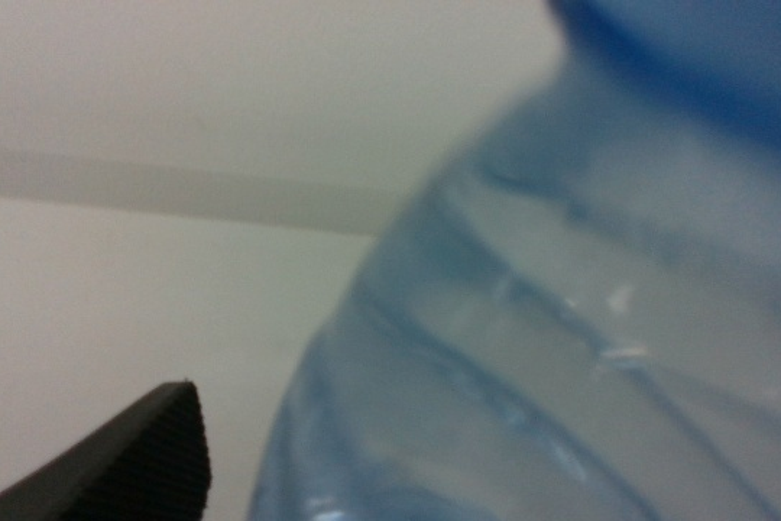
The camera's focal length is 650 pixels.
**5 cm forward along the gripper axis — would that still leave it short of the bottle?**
Yes

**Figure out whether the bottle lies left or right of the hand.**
Right

